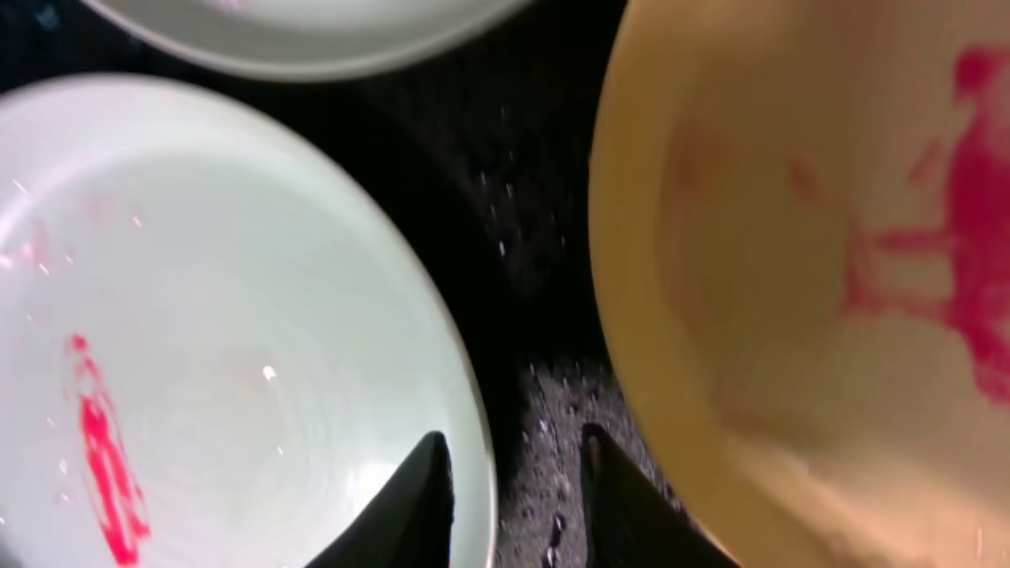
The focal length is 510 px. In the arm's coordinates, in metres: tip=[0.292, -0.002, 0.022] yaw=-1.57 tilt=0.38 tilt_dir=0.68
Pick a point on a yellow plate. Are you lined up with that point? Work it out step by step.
Yellow plate: pixel (821, 237)
Where the gripper would land: (531, 409)
Offset right in the image ≈ 0.058 m
Offset up in the image ≈ 0.043 m
Image right, in the arm's axes = (cos(yaw), sin(yaw)) = (cos(-1.57), sin(-1.57)) = (0.001, -1.000)
Image up, in the arm's axes = (-sin(yaw), cos(yaw)) = (1.000, 0.001)
Move = offset right * image right + offset up * image up = 0.058 * (0.001, -1.000) + 0.043 * (1.000, 0.001) = (0.043, -0.058) m
New position = tip + move = (0.292, -0.002) + (0.043, -0.058) = (0.335, -0.060) m
Distance to move = sqrt(0.043^2 + (-0.058)^2) = 0.072 m
Lined up (within 0.02 m)? 0.072 >= 0.02, so no
